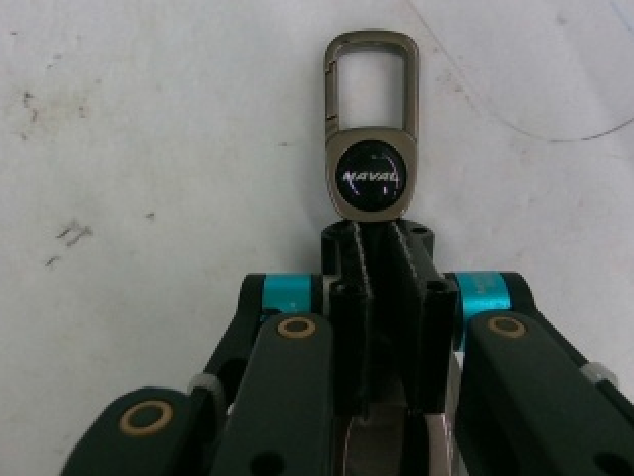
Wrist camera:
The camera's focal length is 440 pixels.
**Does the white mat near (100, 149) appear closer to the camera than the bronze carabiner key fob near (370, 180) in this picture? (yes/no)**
no

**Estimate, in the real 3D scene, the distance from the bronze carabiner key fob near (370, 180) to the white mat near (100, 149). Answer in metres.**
Looks like 0.071 metres.

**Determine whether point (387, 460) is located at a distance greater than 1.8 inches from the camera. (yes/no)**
yes

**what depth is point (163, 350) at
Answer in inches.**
It's roughly 4.6 inches from the lens.

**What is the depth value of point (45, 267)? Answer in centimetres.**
Depth: 11.6 centimetres.

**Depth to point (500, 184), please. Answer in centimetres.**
That's 10.7 centimetres.

